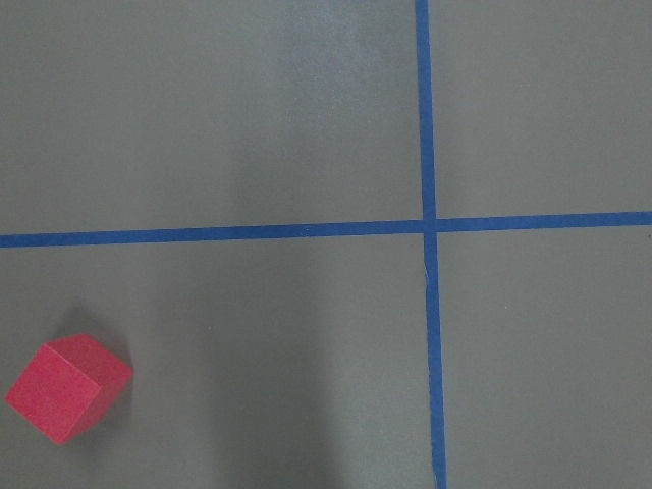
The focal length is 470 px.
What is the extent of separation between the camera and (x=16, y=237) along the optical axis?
14.68 inches

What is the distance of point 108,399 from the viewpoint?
351 millimetres

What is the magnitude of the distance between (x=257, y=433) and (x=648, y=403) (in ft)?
0.97

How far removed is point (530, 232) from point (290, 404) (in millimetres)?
225

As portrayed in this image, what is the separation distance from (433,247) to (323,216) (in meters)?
0.09

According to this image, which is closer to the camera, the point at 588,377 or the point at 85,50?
the point at 588,377

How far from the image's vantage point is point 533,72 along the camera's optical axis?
35.9 cm

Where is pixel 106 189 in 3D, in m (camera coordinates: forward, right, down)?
(0.371, -0.174, -0.042)

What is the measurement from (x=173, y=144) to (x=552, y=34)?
30.5cm

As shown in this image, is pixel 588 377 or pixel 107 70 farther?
pixel 107 70

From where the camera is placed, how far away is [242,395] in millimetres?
362

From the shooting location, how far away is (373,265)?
361 millimetres

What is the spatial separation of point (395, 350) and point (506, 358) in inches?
3.29

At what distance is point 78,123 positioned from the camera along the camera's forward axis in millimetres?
374

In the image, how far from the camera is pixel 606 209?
35.4 centimetres

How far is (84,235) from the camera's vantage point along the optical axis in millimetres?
370

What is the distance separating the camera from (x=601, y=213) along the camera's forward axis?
1.162 feet

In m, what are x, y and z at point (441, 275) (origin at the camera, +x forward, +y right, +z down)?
(0.358, 0.088, 0.025)

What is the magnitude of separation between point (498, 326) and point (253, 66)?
27.6 centimetres

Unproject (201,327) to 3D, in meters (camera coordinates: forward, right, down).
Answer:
(0.365, -0.097, 0.066)
